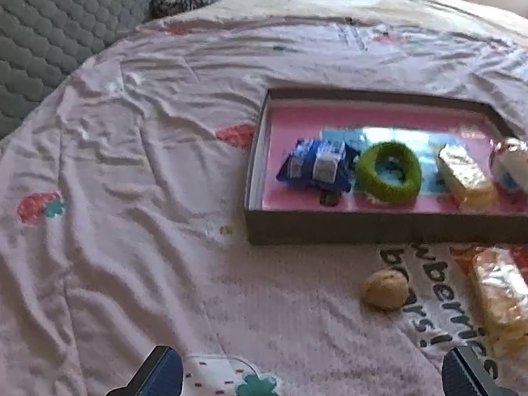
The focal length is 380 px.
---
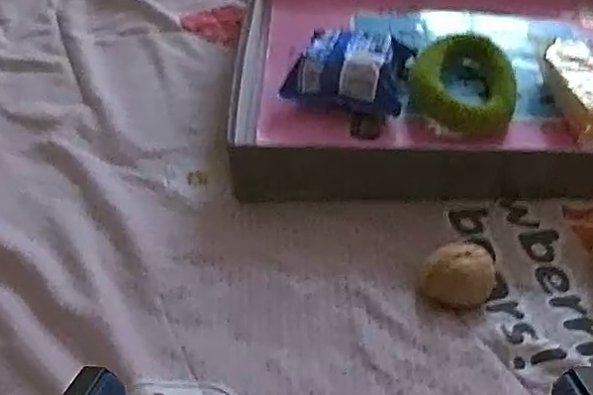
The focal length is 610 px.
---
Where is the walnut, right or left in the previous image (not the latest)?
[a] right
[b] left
a
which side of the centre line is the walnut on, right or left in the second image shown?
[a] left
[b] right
b
